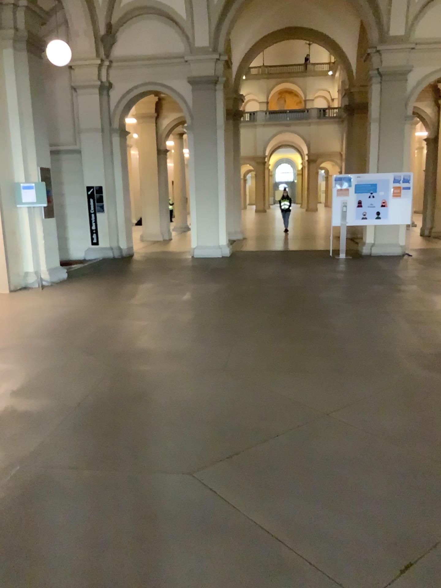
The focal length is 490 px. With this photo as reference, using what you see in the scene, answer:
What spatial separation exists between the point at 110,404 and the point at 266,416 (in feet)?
3.81

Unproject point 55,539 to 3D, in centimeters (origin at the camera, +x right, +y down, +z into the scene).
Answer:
(-74, 114, 222)

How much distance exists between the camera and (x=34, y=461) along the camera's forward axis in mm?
2875

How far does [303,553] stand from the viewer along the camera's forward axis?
2105 millimetres

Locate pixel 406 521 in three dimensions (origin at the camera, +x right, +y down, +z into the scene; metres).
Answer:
(0.88, 1.10, 2.31)

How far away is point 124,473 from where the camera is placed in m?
2.74

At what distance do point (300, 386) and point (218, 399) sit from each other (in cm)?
70

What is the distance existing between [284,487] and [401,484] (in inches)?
24.5

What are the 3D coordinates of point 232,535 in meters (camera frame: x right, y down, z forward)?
(0.06, 1.12, 2.23)

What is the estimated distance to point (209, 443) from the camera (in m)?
3.06

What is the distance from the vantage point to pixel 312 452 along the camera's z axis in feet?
9.61

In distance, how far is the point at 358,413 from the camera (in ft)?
11.3

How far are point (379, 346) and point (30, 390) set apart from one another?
3.23 metres

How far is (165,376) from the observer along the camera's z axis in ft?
13.7

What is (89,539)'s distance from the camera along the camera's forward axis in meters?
2.22

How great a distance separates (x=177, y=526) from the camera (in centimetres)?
230
